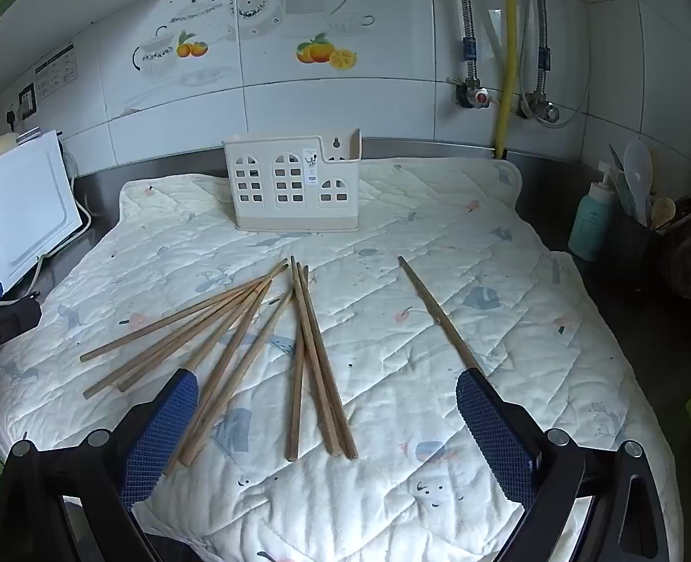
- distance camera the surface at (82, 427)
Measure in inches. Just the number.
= 7.3
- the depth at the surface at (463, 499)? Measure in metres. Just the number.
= 0.161
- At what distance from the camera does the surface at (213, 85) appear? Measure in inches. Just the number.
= 18.0
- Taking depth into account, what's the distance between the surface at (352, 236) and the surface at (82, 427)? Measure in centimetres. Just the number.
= 40.5
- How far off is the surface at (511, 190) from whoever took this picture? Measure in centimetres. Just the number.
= 51.1
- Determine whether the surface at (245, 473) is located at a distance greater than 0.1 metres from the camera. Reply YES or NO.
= YES.
